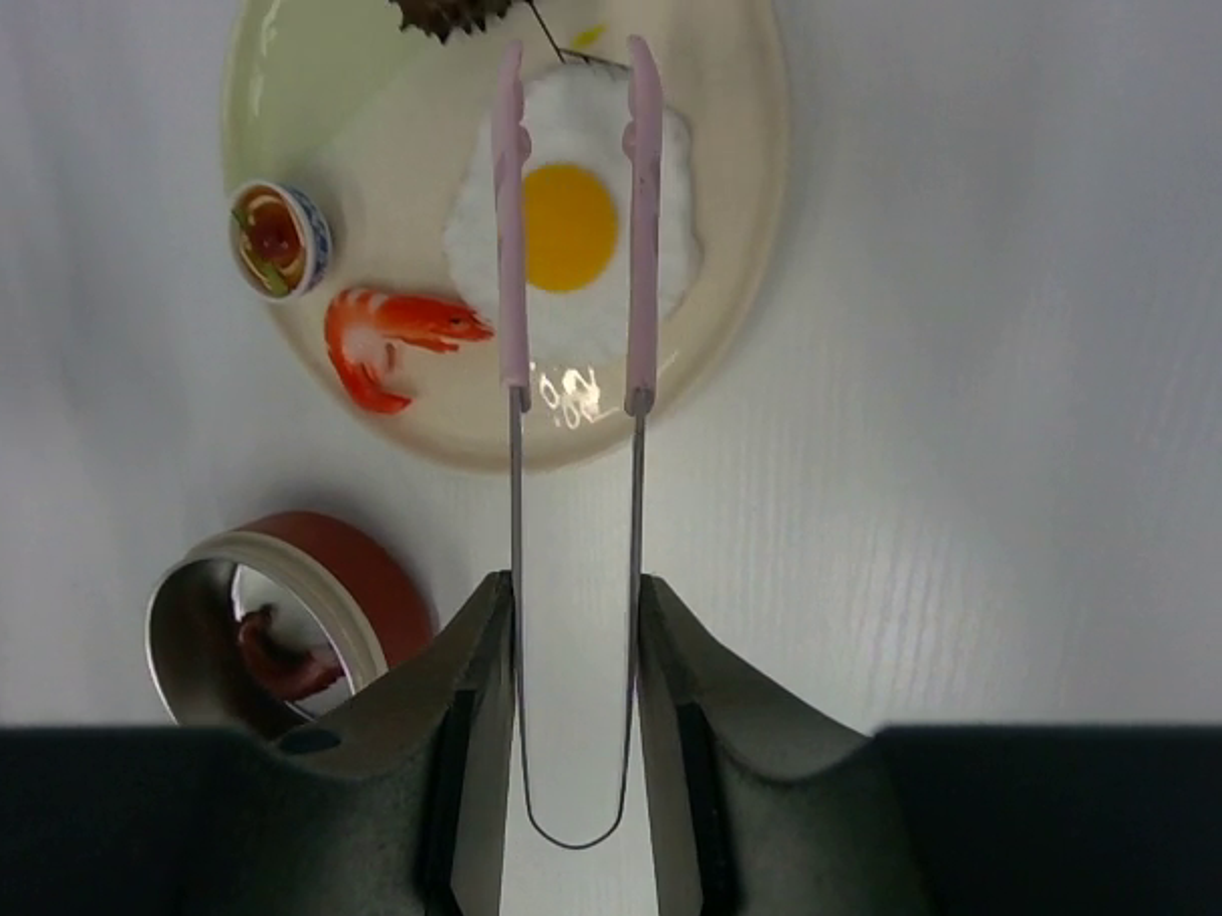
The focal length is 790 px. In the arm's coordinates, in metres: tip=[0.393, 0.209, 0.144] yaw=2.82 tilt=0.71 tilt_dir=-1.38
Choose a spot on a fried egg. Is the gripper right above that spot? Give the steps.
Fried egg: pixel (574, 105)
Going straight down, the gripper lands at: (733, 454)
Gap right in the image ≈ -0.050 m
Gap up in the image ≈ 0.110 m
Image right, in the arm's axes = (cos(yaw), sin(yaw)) = (cos(2.82), sin(2.82)) = (-0.949, 0.316)
Image up, in the arm's axes = (-sin(yaw), cos(yaw)) = (-0.316, -0.949)
Move = gap right * image right + gap up * image up = -0.050 * (-0.949, 0.316) + 0.110 * (-0.316, -0.949) = (0.013, -0.120) m
Goal = tip + move = (0.393, 0.209) + (0.013, -0.120) = (0.406, 0.089) m
Distance to move = sqrt(0.013^2 + (-0.120)^2) = 0.121 m
Lined up (within 0.02 m)? 0.121 >= 0.02, so no
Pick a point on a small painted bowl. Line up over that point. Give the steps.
Small painted bowl: pixel (280, 232)
Going straight down, the gripper lands at: (733, 454)
Gap right in the image ≈ -0.157 m
Gap up in the image ≈ 0.075 m
Image right, in the arm's axes = (cos(yaw), sin(yaw)) = (cos(2.82), sin(2.82)) = (-0.949, 0.316)
Image up, in the arm's axes = (-sin(yaw), cos(yaw)) = (-0.316, -0.949)
Move = gap right * image right + gap up * image up = -0.157 * (-0.949, 0.316) + 0.075 * (-0.316, -0.949) = (0.125, -0.121) m
Goal = tip + move = (0.393, 0.209) + (0.125, -0.121) = (0.518, 0.088) m
Distance to move = sqrt(0.125^2 + (-0.121)^2) = 0.174 m
Lined up already (within 0.02 m)? 0.174 >= 0.02, so no
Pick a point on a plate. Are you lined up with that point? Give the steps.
Plate: pixel (347, 109)
Going straight down, the gripper lands at: (733, 454)
Gap right in the image ≈ -0.140 m
Gap up in the image ≈ 0.117 m
Image right, in the arm's axes = (cos(yaw), sin(yaw)) = (cos(2.82), sin(2.82)) = (-0.949, 0.316)
Image up, in the arm's axes = (-sin(yaw), cos(yaw)) = (-0.316, -0.949)
Move = gap right * image right + gap up * image up = -0.140 * (-0.949, 0.316) + 0.117 * (-0.316, -0.949) = (0.096, -0.155) m
Goal = tip + move = (0.393, 0.209) + (0.096, -0.155) = (0.489, 0.054) m
Distance to move = sqrt(0.096^2 + (-0.155)^2) = 0.182 m
Lined up (within 0.02 m)? 0.182 >= 0.02, so no
